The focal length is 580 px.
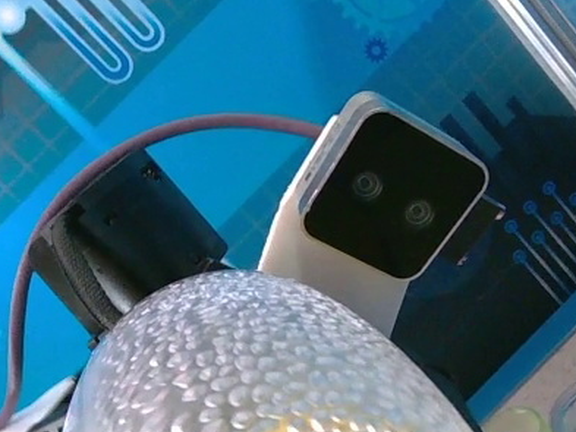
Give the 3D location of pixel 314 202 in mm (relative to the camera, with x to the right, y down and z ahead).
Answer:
(7, -3, 164)

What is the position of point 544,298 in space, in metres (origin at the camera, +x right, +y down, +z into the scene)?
(0.355, 0.114, 0.799)

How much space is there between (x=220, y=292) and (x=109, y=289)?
0.14 meters

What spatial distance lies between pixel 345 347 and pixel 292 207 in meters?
0.09

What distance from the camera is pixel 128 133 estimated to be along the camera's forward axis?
699 millimetres

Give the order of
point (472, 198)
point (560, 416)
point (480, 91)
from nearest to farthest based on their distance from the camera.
point (472, 198)
point (560, 416)
point (480, 91)

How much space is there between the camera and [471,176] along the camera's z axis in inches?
6.48

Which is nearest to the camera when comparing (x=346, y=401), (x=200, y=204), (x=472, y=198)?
(x=346, y=401)

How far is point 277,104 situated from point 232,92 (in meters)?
0.06

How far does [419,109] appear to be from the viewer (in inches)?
29.95

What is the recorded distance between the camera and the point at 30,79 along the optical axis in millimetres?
678

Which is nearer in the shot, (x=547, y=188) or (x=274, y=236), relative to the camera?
(x=274, y=236)

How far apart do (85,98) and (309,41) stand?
28.1 cm

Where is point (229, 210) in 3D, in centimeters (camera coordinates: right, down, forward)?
(-7.4, -0.6, 72.3)

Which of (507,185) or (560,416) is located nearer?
(560,416)

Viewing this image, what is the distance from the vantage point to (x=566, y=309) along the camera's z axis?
2.602 feet

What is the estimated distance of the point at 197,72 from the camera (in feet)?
2.33

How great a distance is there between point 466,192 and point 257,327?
0.10 m

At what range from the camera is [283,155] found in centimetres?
73.2

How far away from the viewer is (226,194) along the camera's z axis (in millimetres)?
721

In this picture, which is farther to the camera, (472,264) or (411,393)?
(472,264)

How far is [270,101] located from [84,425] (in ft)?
2.20

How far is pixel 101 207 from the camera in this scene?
0.22 m
